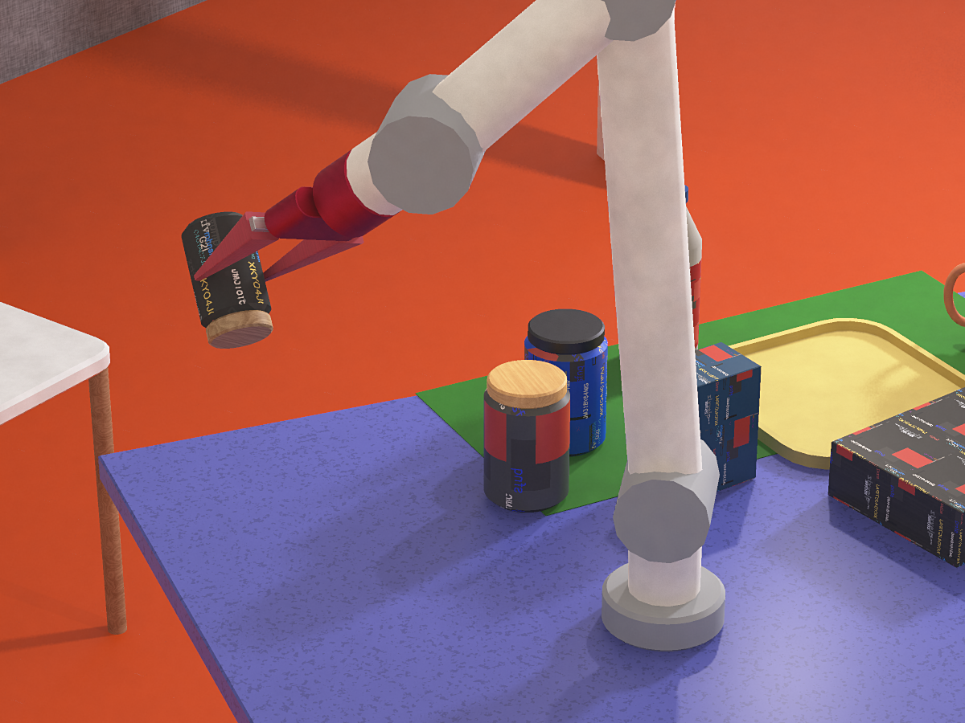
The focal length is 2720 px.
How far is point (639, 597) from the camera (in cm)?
240.4
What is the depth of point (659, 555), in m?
2.358
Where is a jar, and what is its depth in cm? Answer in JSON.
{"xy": [228, 288], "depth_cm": 232.4}
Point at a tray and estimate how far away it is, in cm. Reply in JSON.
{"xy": [839, 383], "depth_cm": 283.9}
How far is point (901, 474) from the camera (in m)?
2.554
